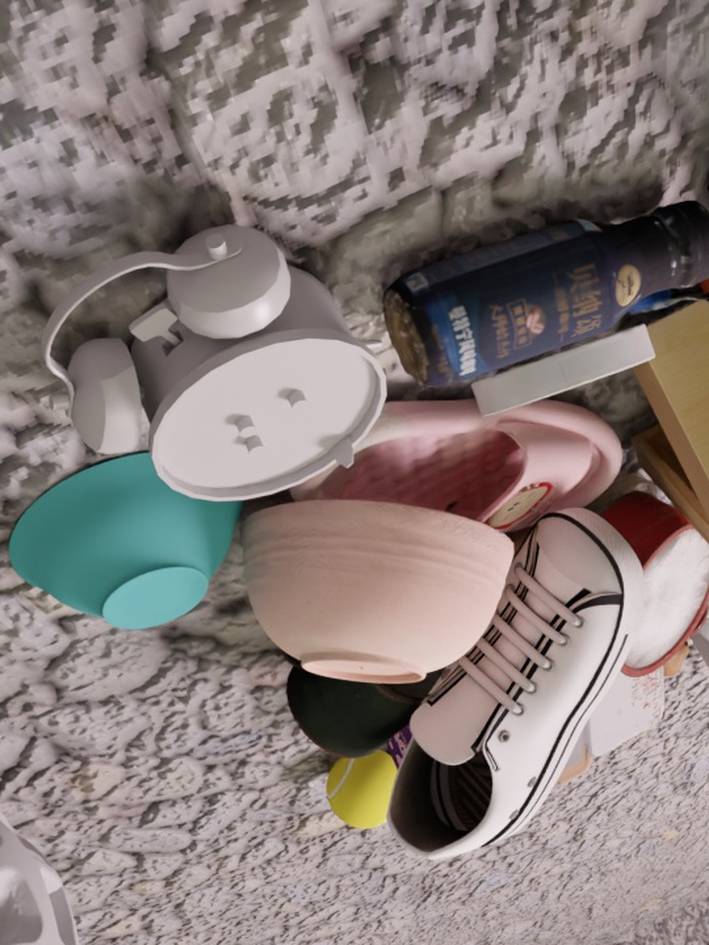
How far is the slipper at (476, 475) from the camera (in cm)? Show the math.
Edge pixels: (292, 489), (599, 495)
Real span parallel to the image plane ≈ 17.3 cm
Span in pixels = sqrt((599 - 292)^2 + (495 - 489)^2) = 307 px
Focal length ≈ 1200 px
Depth = focal length * real span / span in pixels = 1200 * 17.3 / 307 = 67.6 cm
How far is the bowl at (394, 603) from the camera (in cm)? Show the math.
Edge pixels: (243, 572), (502, 594)
Real span parallel to the image plane ≈ 14.2 cm
Span in pixels = sqrt((502 - 243)^2 + (594 - 572)^2) = 260 px
Depth = focal length * real span / span in pixels = 1200 * 14.2 / 260 = 65.5 cm
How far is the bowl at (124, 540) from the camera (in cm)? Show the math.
Edge pixels: (34, 501), (206, 592)
Real span parallel to the image plane ≈ 9.9 cm
Span in pixels = sqrt((206 - 34)^2 + (592 - 501)^2) = 195 px
Depth = focal length * real span / span in pixels = 1200 * 9.9 / 195 = 60.9 cm
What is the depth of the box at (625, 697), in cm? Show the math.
Edge pixels: (637, 472), (575, 781)
Real span parallel to the image plane ≈ 21.9 cm
Span in pixels = sqrt((637 - 575)^2 + (781 - 472)^2) = 315 px
Depth = focal length * real span / span in pixels = 1200 * 21.9 / 315 = 83.4 cm
